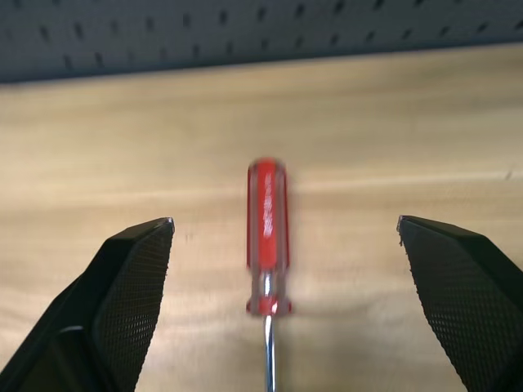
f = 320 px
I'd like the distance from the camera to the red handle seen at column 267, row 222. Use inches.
About 6.7 in.
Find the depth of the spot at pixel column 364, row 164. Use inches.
About 7.6 in.
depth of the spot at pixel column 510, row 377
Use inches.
About 2.4 in.
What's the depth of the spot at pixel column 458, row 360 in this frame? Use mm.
About 73 mm.
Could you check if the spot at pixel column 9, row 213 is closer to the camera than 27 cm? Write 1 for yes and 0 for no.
1
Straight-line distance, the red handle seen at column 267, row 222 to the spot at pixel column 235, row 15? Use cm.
About 13.1 cm.
